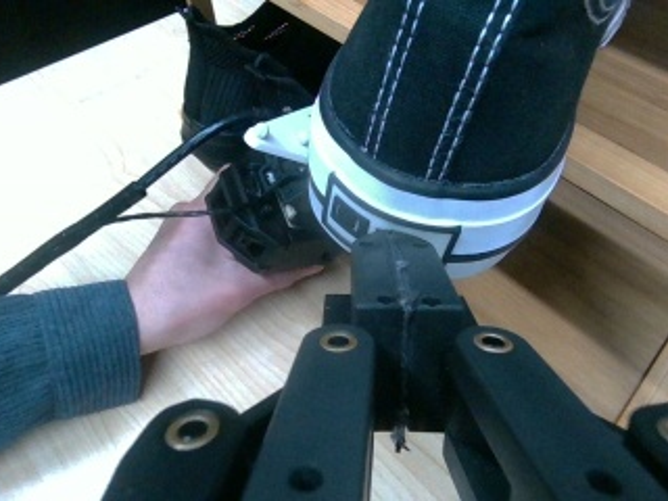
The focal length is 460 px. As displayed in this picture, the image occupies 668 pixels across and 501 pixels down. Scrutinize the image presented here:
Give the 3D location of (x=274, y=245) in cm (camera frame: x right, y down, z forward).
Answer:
(-3.3, -0.3, 25.7)

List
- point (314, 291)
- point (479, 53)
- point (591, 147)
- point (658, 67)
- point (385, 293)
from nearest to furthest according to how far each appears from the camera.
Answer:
point (385, 293)
point (479, 53)
point (591, 147)
point (658, 67)
point (314, 291)

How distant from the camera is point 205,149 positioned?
1.238 feet

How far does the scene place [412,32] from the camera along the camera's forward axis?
120 millimetres

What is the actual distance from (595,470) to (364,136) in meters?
0.11

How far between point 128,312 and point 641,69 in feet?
0.95

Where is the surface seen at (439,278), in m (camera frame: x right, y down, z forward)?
(0.021, 0.006, 0.090)

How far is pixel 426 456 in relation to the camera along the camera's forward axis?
0.923 ft

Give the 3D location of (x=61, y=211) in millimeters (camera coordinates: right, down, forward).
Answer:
(-231, -33, 389)

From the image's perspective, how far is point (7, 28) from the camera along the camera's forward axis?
1.951 feet

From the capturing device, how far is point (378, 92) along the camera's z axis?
13.4cm

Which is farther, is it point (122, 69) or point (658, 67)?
point (122, 69)

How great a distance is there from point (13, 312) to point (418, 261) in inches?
9.41

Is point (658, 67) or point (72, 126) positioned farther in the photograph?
point (72, 126)

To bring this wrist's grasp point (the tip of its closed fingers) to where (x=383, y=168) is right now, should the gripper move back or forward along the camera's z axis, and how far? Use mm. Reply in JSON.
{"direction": "forward", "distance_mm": 31}

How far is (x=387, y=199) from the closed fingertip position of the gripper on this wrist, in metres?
0.04

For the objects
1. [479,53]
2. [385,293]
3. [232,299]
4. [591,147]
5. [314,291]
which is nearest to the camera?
[385,293]

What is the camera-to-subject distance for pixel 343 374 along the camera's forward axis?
66mm

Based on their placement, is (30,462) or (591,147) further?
(30,462)

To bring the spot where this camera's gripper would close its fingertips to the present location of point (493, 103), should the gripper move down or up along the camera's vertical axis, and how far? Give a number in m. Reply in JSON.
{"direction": "up", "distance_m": 0.046}

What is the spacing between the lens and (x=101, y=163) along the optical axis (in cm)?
42.0

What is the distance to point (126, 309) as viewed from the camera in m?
0.26

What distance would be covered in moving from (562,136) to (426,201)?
0.151ft

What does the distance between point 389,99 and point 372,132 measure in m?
0.01

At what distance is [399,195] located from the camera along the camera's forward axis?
0.14 metres

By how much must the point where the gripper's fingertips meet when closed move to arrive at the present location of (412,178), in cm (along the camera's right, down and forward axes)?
(1.3, -2.9, 2.8)

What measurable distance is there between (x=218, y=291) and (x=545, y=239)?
264mm
